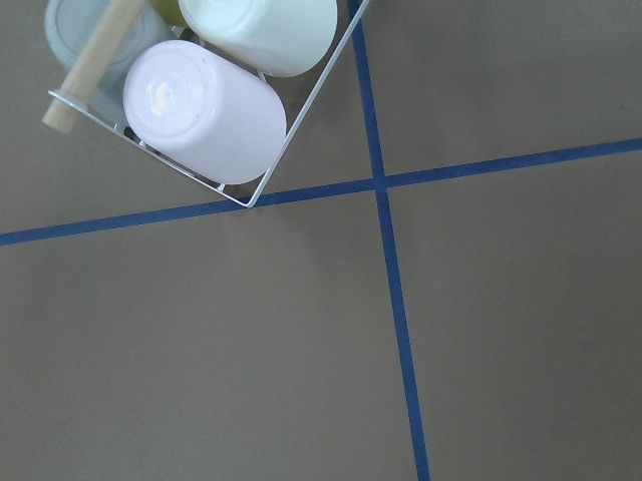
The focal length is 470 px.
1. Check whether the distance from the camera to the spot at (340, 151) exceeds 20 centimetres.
Yes.
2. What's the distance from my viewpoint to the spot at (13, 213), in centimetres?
Approximately 40.9 centimetres.
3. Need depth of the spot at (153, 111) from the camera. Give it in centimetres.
Approximately 23.8 centimetres.
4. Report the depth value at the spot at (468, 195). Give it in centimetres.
Approximately 38.4 centimetres.
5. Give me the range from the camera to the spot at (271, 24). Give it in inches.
Approximately 10.0 inches.
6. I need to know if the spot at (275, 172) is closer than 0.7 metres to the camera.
Yes.
